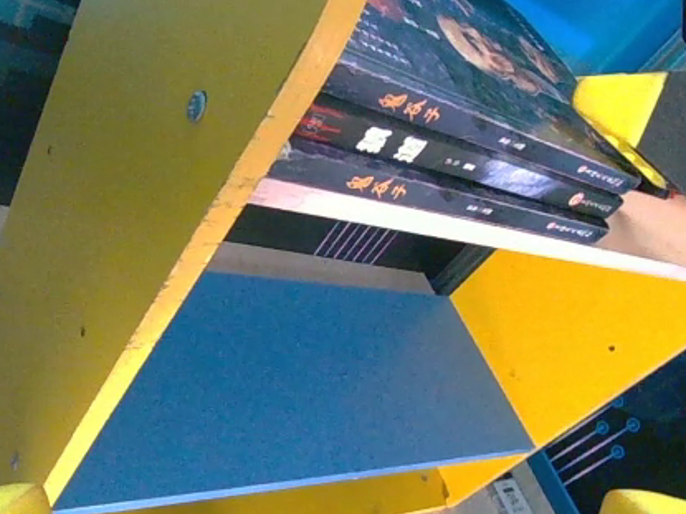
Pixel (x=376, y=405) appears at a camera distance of 56.8 centimetres.
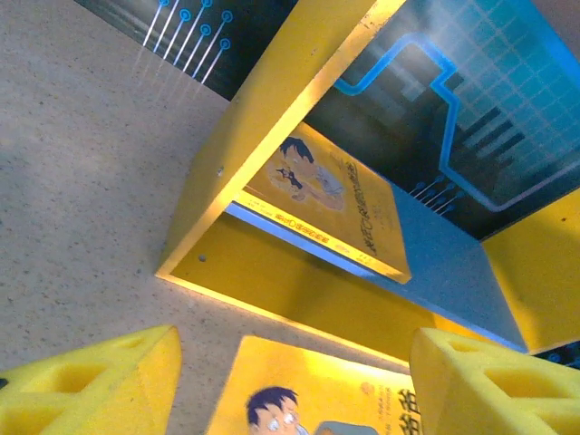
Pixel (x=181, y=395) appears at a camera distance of 32.1 centimetres.
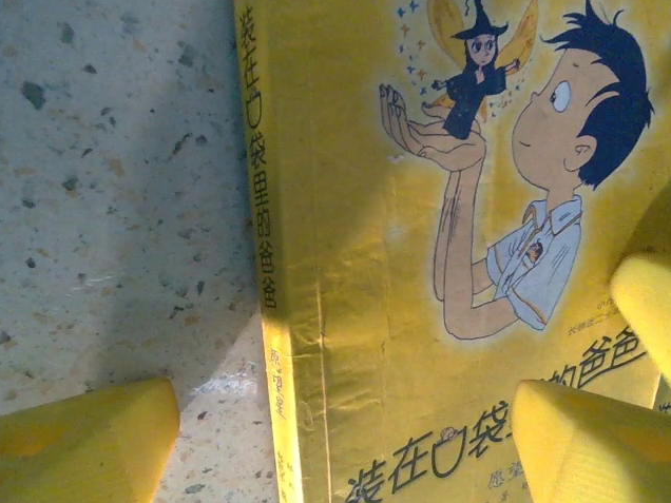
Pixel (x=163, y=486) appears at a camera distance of 9.6 centimetres.
